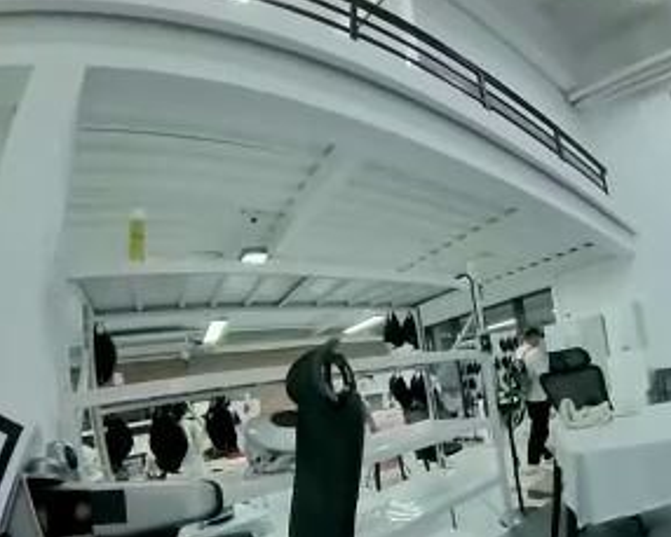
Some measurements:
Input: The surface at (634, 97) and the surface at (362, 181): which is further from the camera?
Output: surface at (634, 97)
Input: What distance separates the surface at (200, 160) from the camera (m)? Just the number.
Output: 2.55
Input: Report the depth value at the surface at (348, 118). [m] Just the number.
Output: 1.90
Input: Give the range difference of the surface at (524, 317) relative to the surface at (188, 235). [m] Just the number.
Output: 1.91
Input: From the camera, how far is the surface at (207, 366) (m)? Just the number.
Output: 5.89
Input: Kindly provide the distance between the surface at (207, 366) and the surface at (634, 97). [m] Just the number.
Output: 7.46
